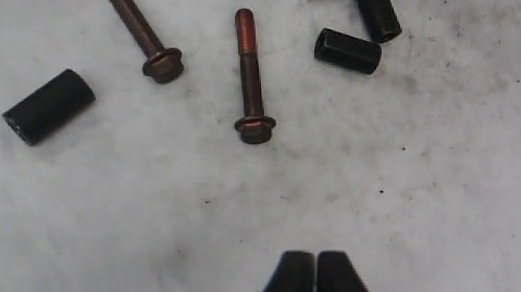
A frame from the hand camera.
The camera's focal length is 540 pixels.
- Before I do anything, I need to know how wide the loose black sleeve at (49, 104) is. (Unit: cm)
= 2
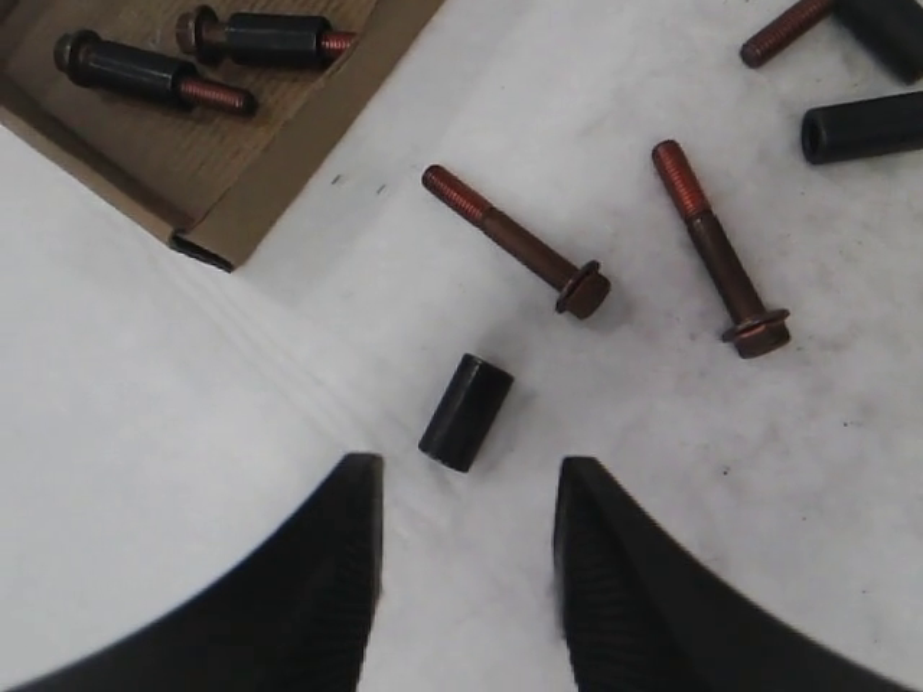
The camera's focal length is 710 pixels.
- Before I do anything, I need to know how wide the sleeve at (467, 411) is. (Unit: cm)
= 2
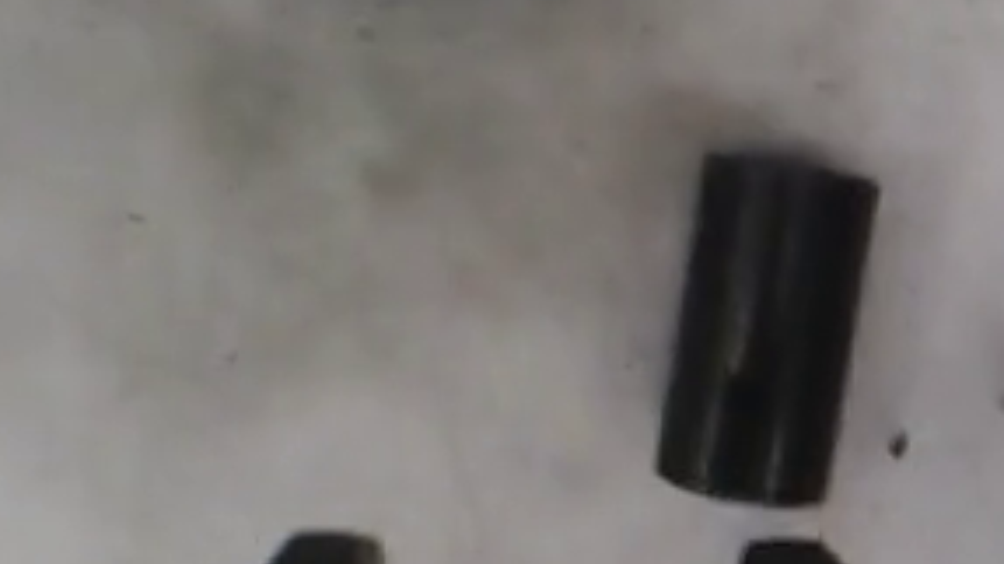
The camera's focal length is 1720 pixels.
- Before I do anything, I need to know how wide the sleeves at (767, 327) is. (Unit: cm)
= 2
